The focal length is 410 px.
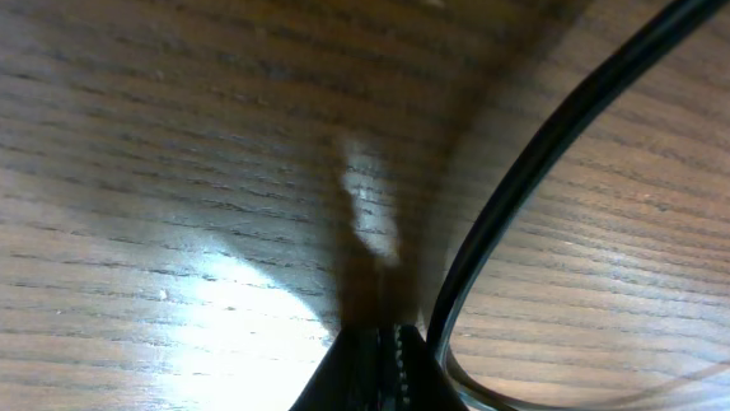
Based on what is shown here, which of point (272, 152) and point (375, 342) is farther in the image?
point (375, 342)

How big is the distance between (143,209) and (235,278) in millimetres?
21

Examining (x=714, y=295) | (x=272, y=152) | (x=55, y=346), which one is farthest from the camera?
(x=714, y=295)

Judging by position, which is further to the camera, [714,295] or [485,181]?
[714,295]

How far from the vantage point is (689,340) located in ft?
0.408

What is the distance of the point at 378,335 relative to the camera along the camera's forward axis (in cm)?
9.4

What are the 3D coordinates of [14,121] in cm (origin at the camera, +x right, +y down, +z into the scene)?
(-4.6, -1.1, 5.6)

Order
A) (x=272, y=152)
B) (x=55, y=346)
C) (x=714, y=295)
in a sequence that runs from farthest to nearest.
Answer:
(x=714, y=295)
(x=55, y=346)
(x=272, y=152)

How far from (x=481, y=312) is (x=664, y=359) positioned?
0.080 m

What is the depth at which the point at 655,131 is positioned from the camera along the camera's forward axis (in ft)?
0.231

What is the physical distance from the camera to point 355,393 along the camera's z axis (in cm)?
7.0

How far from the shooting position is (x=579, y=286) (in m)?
0.097

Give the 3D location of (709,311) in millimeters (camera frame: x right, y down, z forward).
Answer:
(99, 30, 114)

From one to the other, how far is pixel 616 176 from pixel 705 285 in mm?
58

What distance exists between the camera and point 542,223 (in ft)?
0.266

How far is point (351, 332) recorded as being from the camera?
0.088 metres

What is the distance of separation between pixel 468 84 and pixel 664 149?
0.140ft

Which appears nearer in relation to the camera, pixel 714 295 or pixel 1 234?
pixel 1 234

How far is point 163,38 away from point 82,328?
6.3 cm

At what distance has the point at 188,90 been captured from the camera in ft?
0.183

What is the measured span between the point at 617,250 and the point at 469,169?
4.6cm

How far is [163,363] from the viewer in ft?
0.307

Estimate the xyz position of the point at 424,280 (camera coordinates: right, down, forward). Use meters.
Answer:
(0.013, 0.016, 0.087)
